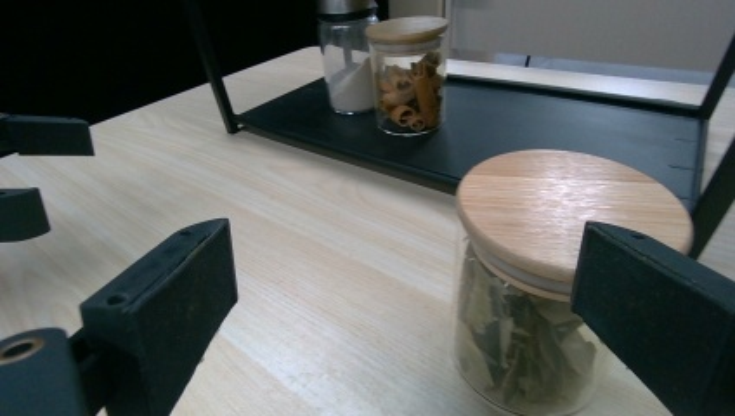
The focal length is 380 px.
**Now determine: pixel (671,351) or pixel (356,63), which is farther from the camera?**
pixel (356,63)

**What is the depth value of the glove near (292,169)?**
I can't spot any glove.

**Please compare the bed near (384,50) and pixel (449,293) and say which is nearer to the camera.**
I can't see the bed here.

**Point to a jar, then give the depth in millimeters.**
(555,267), 98 millimetres

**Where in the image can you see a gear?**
I can't tell, because I don't see any gear.

